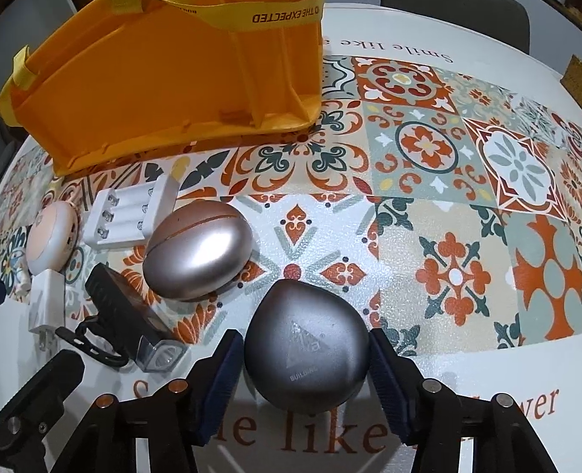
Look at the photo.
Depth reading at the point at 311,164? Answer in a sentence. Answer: The depth is 17.1 cm.
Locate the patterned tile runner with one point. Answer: 449,213
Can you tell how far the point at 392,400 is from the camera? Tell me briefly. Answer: About 7.1 cm from the camera.
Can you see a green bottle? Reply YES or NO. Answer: NO
